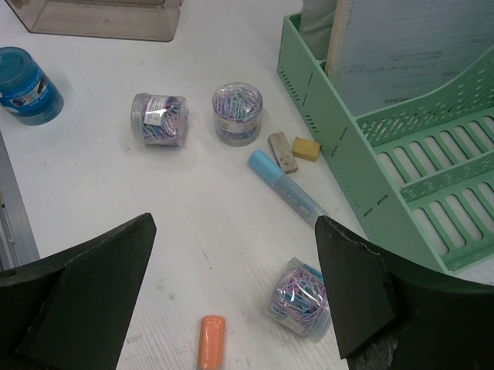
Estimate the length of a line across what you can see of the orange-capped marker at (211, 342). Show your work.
True size ≈ 2.4 cm
Opposite edges: (199, 342), (224, 344)
Size in the image = √((224 - 199)² + (344 - 342)²) = 25 px
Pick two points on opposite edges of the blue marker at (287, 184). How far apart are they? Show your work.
True size ≈ 2.3 cm
Opposite edges: (278, 194), (292, 180)
Size in the image = √((292 - 278)² + (194 - 180)²) = 20 px
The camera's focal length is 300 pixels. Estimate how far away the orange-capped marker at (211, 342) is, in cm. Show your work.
Depth = focal length · true size / size in the image = 300 · 2.4 / 25 = 28.8 cm
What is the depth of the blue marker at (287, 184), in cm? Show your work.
Depth = focal length · true size / size in the image = 300 · 2.3 / 20 = 34.5 cm
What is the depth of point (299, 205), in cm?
34.0
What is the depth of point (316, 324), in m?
0.258
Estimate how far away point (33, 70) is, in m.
0.350
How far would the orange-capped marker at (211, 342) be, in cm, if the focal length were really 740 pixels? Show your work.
Depth = focal length · true size / size in the image = 740 · 2.4 / 25 = 71.0 cm
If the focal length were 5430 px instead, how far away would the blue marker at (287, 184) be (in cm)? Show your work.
Depth = focal length · true size / size in the image = 5430 · 2.3 / 20 = 624.4 cm
